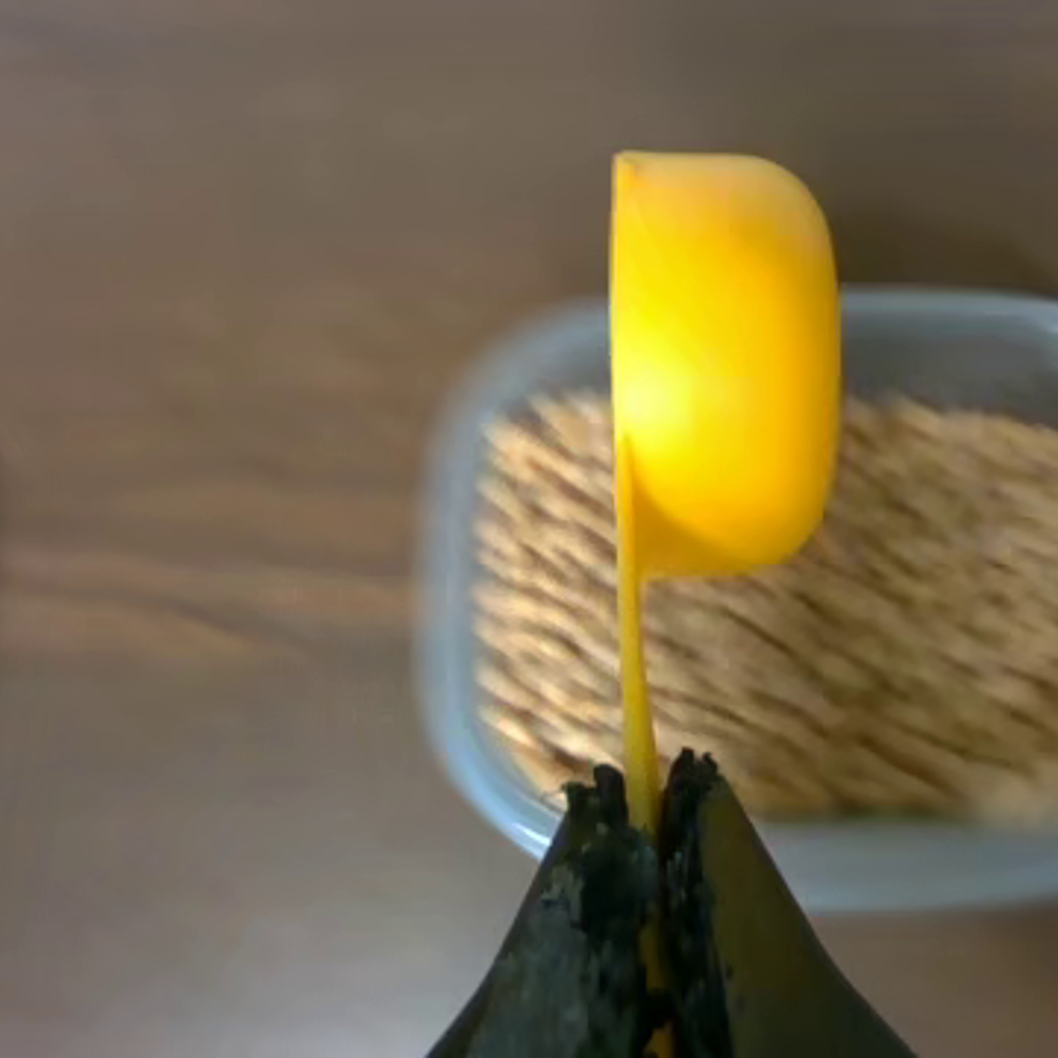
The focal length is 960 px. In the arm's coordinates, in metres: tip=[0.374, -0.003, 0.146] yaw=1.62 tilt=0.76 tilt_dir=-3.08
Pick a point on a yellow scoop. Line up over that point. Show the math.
Yellow scoop: pixel (724, 277)
Spot straight below the gripper: (635, 860)
Error right in the image: about 0.012 m
Error up in the image: about 0.068 m
Image right, in the arm's axes = (cos(yaw), sin(yaw)) = (cos(1.62), sin(1.62)) = (-0.049, 0.999)
Image up, in the arm's axes = (-sin(yaw), cos(yaw)) = (-0.999, -0.049)
Move = error right * image right + error up * image up = 0.012 * (-0.049, 0.999) + 0.068 * (-0.999, -0.049) = (-0.069, 0.009) m
Goal = tip + move = (0.374, -0.003) + (-0.069, 0.009) = (0.305, 0.006) m
Distance to move = sqrt((-0.069)^2 + 0.009^2) = 0.070 m
Lined up already (within 0.02 m)? 0.070 >= 0.02, so no
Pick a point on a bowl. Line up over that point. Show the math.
Bowl: pixel (1024, 357)
Spot straight below the gripper: (635, 860)
Error right in the image: about 0.084 m
Error up in the image: about 0.103 m
Image right, in the arm's axes = (cos(yaw), sin(yaw)) = (cos(1.62), sin(1.62)) = (-0.049, 0.999)
Image up, in the arm's axes = (-sin(yaw), cos(yaw)) = (-0.999, -0.049)
Move = error right * image right + error up * image up = 0.084 * (-0.049, 0.999) + 0.103 * (-0.999, -0.049) = (-0.107, 0.079) m
Goal = tip + move = (0.374, -0.003) + (-0.107, 0.079) = (0.267, 0.076) m
Distance to move = sqrt((-0.107)^2 + 0.079^2) = 0.133 m
Lined up already (within 0.02 m)? 0.133 >= 0.02, so no
